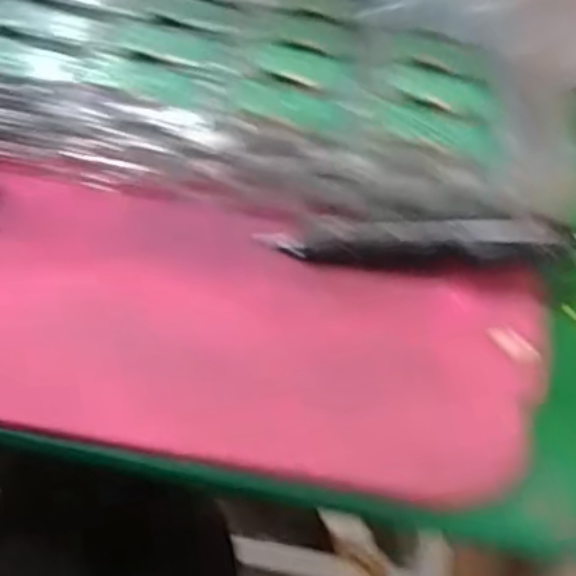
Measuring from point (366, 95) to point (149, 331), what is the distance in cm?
27.6

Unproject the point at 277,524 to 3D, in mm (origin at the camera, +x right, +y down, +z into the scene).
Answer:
(-15, 358, 1218)

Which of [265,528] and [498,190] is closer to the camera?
[498,190]

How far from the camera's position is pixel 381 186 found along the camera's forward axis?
0.611m

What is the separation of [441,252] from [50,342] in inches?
11.01

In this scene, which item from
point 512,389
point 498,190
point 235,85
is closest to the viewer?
point 512,389

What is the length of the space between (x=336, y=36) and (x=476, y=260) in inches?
11.24

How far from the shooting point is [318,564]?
1201mm

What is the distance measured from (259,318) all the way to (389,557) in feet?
2.473

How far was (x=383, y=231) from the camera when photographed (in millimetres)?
594

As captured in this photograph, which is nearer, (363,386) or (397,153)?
(363,386)

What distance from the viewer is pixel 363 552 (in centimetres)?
120.1

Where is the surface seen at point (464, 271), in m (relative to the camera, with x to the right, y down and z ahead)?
(0.129, -0.012, 0.587)

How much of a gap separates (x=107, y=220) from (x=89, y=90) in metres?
0.102

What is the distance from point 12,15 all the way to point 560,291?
0.523 metres

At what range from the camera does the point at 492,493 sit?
1.584 feet

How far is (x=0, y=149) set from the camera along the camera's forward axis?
65.2cm

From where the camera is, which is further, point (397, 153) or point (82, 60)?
point (82, 60)

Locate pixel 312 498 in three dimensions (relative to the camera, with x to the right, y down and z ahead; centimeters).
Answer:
(1.5, 12.5, 47.6)

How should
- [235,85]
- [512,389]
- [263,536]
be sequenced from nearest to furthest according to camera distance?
1. [512,389]
2. [235,85]
3. [263,536]

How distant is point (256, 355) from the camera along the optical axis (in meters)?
0.545

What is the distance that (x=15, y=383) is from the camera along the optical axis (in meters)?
0.501

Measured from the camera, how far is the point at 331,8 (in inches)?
31.26
